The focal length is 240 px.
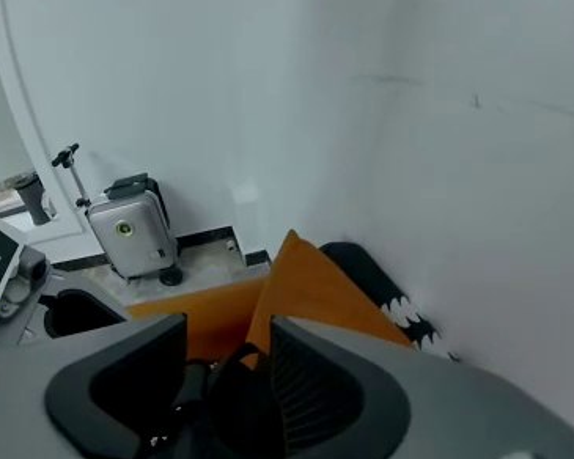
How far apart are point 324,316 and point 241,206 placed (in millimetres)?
956

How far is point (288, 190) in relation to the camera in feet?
2.489

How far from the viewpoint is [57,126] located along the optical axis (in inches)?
29.47

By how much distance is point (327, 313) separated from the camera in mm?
308

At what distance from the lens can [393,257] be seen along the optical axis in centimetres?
39.0

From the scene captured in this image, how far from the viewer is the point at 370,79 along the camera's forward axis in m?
0.315

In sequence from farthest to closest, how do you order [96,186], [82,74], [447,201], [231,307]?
1. [96,186]
2. [82,74]
3. [231,307]
4. [447,201]

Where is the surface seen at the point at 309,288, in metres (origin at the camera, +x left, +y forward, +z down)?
(-0.032, 0.338, 0.083)

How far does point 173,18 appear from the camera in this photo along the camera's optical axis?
2.359 feet

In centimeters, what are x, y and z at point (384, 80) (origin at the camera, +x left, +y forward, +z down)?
(-14.5, 29.4, -20.0)

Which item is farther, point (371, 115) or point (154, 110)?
point (154, 110)

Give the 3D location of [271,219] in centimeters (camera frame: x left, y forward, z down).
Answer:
(6.9, 106.2, -4.5)

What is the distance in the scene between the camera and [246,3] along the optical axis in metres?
0.558

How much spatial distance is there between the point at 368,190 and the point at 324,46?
0.897ft

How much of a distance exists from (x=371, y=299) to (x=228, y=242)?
1246mm

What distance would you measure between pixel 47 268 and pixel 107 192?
3.183 feet

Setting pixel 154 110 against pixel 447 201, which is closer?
pixel 447 201

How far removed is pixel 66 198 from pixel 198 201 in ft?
2.616

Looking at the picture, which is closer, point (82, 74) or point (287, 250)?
point (287, 250)

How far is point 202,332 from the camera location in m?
0.480

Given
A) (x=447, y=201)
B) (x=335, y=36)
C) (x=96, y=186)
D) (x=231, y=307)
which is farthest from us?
(x=96, y=186)

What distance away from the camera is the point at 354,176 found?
431 millimetres

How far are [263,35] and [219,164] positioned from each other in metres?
0.764
